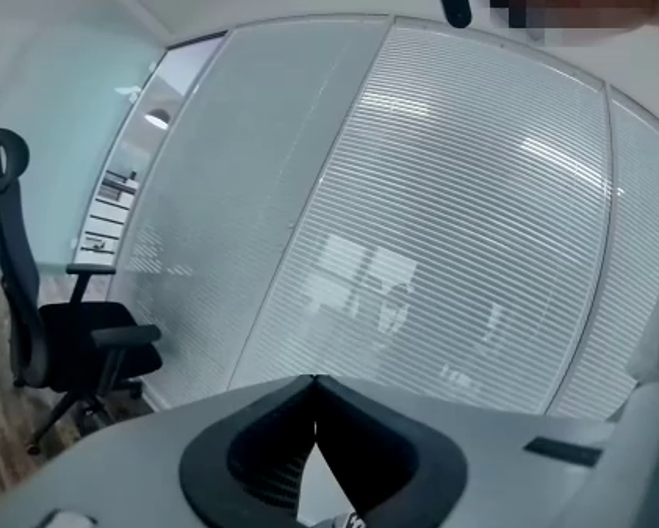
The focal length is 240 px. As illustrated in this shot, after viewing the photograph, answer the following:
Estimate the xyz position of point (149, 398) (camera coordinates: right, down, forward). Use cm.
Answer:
(-100.7, 78.3, 102.2)

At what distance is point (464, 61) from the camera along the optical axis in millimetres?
775

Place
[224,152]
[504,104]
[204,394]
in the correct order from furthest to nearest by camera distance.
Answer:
[224,152] > [204,394] > [504,104]

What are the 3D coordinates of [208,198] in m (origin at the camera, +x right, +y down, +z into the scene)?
(-0.584, -0.323, 1.039)

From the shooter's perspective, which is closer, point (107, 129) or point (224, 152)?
point (224, 152)

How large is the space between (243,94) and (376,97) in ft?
2.386

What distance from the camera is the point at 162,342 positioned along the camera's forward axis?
1.049 meters

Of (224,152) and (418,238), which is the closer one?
(418,238)

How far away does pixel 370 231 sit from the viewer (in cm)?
81.9

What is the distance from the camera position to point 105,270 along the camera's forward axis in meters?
0.883

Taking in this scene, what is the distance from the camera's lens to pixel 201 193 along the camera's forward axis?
1060mm

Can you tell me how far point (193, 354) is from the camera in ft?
3.217

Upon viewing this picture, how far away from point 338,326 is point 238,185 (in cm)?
75.2

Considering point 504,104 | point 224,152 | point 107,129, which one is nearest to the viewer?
point 504,104

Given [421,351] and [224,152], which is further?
[224,152]

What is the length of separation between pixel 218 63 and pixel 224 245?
1295 mm

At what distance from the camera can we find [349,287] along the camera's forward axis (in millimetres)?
816

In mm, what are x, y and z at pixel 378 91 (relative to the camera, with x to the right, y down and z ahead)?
(217, -724, 865)

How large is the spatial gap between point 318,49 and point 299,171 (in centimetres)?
73.9

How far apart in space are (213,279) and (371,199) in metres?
0.751

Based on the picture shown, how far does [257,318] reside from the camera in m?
0.900

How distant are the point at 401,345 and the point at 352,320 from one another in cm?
18.1

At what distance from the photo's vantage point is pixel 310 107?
941 mm
